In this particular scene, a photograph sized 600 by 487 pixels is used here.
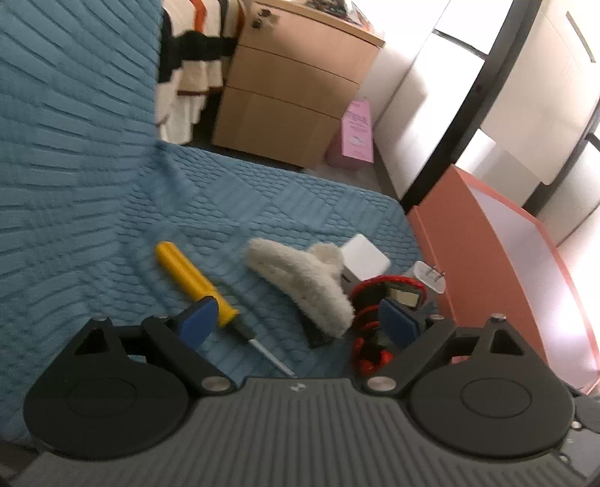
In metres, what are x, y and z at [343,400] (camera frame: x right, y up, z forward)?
(0.010, -0.037, 0.053)

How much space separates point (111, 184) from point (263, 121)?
83.8cm

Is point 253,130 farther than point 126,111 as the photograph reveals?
Yes

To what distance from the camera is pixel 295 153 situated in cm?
110.8

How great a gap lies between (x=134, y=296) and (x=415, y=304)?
0.262 meters

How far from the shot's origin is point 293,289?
0.257 m

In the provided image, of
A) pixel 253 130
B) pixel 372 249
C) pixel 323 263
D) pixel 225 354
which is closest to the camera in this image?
pixel 225 354

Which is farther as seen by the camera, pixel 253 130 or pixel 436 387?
pixel 253 130

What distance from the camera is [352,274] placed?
288 mm

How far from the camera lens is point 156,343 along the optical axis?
0.241 ft

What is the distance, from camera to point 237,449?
0.039 meters

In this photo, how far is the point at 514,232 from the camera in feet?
1.533

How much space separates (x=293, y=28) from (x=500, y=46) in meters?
0.663

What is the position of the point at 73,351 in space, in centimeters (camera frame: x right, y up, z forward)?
(-7.3, -3.8, 6.2)

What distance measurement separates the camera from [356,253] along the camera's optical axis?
1.011ft

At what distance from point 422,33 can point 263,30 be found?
89.9 cm

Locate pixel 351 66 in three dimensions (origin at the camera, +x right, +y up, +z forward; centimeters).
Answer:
(17.8, 57.1, 82.0)

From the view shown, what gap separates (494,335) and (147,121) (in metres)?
0.380

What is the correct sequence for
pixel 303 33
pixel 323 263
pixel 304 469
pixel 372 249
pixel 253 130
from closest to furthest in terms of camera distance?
1. pixel 304 469
2. pixel 323 263
3. pixel 372 249
4. pixel 303 33
5. pixel 253 130

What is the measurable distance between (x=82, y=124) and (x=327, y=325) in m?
0.270

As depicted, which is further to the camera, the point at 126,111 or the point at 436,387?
the point at 126,111

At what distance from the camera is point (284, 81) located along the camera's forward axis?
86.5 cm

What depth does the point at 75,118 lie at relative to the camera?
152 mm
